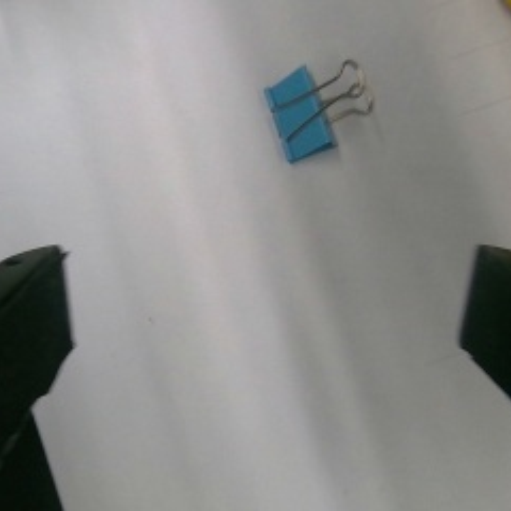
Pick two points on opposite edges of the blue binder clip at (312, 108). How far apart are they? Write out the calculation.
Actual size ≈ 5.5 cm
Edge pixels: (275, 123), (367, 87)
Size in the image = √((367 − 275)² + (123 − 87)²) = 99 px
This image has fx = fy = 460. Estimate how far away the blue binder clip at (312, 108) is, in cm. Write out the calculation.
Depth = focal length × actual size ÷ size in the image = 460 × 5.5 ÷ 99 = 25.6 cm
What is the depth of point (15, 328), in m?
0.07
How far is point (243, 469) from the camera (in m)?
0.25
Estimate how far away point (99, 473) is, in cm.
25.0
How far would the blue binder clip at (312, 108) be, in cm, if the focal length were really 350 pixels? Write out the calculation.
Depth = focal length × actual size ÷ size in the image = 350 × 5.5 ÷ 99 = 19.4 cm
